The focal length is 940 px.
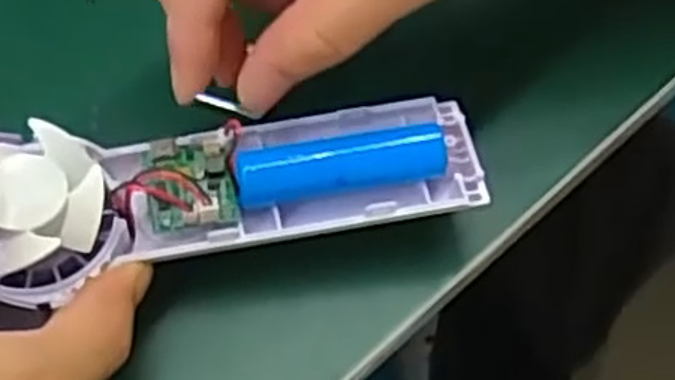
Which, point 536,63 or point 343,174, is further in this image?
point 536,63

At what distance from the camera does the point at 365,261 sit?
1.080 ft

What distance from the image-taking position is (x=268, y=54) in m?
0.28

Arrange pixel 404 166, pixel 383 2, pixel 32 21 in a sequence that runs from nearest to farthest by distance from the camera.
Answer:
pixel 383 2 < pixel 404 166 < pixel 32 21

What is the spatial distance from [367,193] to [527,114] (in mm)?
91

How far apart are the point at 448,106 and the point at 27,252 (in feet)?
0.48

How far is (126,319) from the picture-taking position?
264 millimetres

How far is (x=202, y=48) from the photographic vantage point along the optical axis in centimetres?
27.9

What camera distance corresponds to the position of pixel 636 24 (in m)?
0.39

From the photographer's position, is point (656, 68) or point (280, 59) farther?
point (656, 68)

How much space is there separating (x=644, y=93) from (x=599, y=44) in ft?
0.09

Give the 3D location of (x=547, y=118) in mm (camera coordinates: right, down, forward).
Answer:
(78, -26, 365)

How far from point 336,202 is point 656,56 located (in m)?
0.15

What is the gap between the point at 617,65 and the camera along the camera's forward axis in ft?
1.23

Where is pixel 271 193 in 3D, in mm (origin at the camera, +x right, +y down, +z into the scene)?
(-21, 1, 296)

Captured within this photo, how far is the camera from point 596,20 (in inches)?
15.29

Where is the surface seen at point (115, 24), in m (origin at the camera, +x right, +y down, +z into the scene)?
(-0.086, -0.064, 0.366)

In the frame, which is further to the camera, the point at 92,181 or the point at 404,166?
the point at 404,166

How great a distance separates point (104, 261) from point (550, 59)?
0.20 metres

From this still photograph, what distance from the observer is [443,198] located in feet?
1.02

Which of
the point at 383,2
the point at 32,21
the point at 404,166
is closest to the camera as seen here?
the point at 383,2

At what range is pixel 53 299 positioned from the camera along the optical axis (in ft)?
0.90

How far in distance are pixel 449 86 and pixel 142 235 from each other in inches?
5.36
